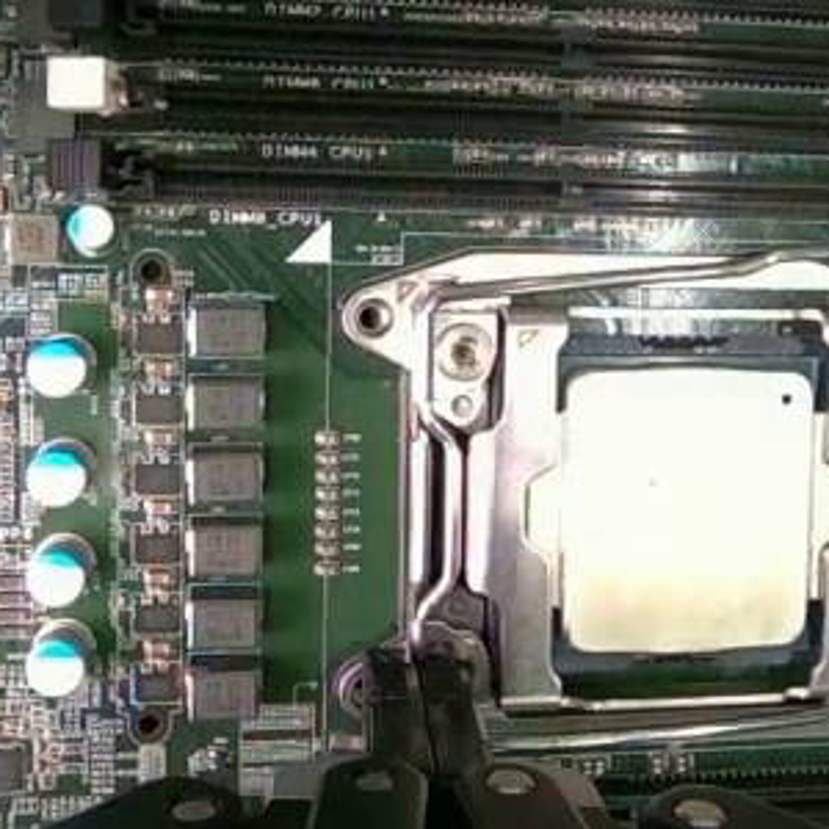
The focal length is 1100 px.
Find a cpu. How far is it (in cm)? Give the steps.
Pixel: (694, 490)
Opposite edges: (682, 366), (682, 653)
Size in pixels = 653 - 366 = 287 px
Actual size ~ 4.4 cm
Depth = focal length * actual size / size in pixels = 1100 * 4.4 / 287 = 16.9 cm
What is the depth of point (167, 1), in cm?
15.8
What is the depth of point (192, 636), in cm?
15.7
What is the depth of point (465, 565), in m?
0.16
